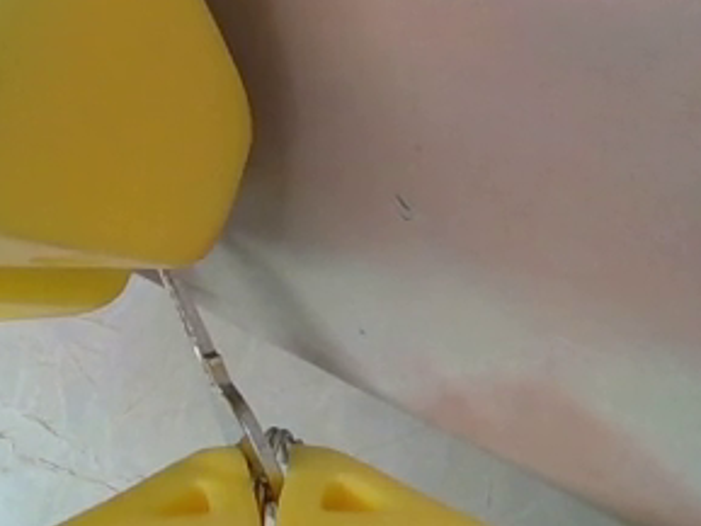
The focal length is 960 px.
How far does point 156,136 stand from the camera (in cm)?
6.7

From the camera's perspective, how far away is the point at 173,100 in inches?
2.70

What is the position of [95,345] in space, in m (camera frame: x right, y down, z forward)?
(-0.058, 0.019, 0.217)

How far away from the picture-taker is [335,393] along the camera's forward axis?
19.3cm

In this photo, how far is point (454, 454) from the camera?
0.179m

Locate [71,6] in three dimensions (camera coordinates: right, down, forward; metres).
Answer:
(-0.017, -0.016, 0.057)

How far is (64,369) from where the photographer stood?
216mm

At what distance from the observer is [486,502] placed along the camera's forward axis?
17.3cm

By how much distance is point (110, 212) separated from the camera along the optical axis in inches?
2.53

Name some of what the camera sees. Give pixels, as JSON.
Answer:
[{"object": "slim silvery key", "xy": [217, 364]}]

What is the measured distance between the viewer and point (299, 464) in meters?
0.089
